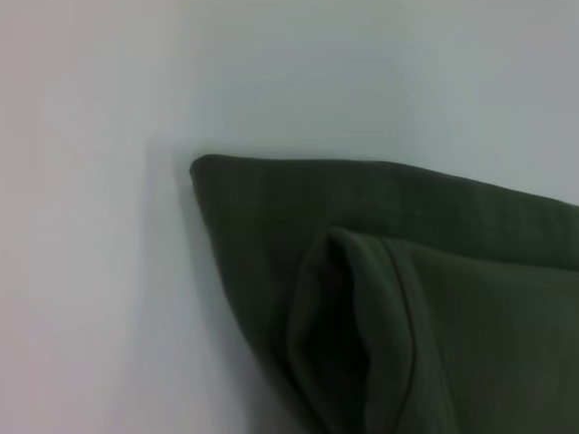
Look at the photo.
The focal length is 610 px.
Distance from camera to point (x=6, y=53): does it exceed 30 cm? No
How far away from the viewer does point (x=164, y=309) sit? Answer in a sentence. Looking through the camera, point (x=164, y=309) is about 18.5 cm away.
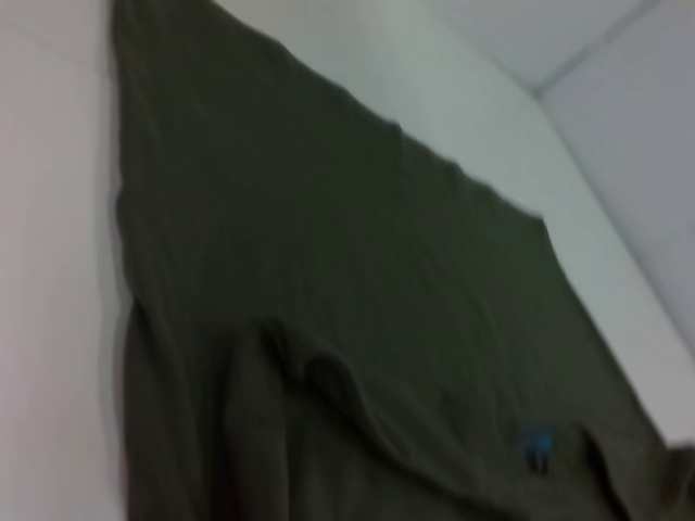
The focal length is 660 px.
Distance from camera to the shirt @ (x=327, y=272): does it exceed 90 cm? No
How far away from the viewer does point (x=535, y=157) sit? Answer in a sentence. Looking through the camera, point (x=535, y=157) is about 90.4 cm away.
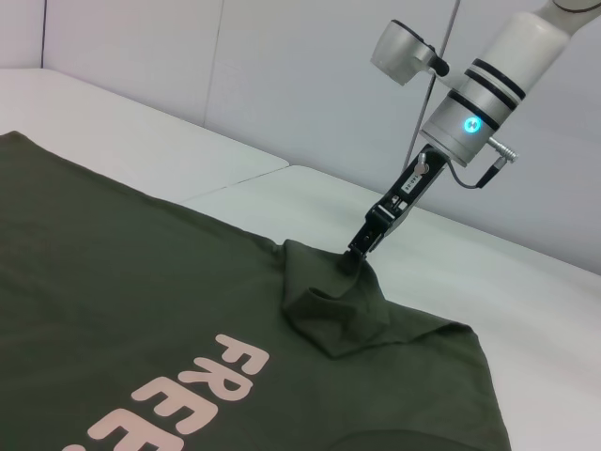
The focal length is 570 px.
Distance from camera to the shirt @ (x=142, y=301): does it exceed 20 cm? Yes
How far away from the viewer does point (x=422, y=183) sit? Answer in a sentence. Looking through the camera, point (x=422, y=183) is about 52.4 cm away.
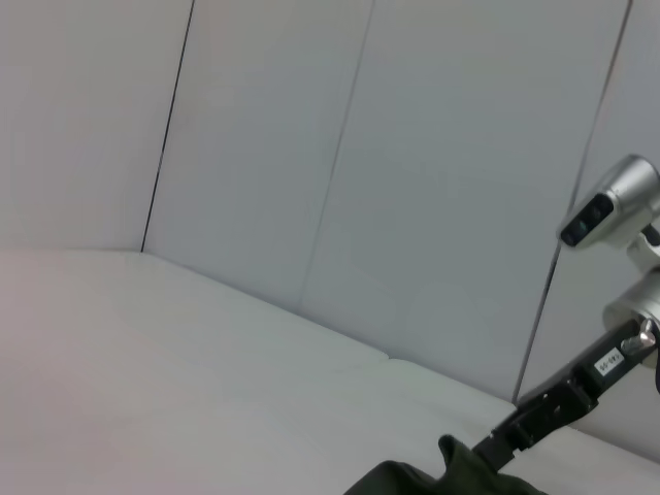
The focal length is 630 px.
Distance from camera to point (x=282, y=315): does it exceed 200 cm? No
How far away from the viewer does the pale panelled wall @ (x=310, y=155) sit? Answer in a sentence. Looking through the camera, the pale panelled wall @ (x=310, y=155) is about 103.2 cm away.
